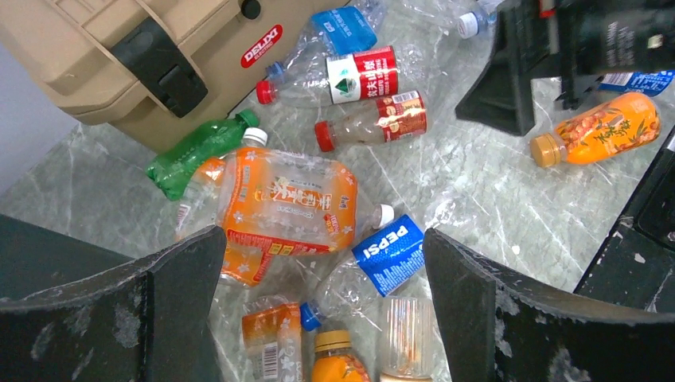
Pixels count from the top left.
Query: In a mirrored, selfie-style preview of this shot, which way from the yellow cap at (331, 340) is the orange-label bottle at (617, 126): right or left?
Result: Left
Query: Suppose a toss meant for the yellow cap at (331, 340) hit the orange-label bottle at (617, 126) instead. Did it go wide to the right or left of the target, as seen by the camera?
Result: Right
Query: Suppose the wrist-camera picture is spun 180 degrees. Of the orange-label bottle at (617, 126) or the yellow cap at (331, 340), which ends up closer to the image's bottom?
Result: The orange-label bottle
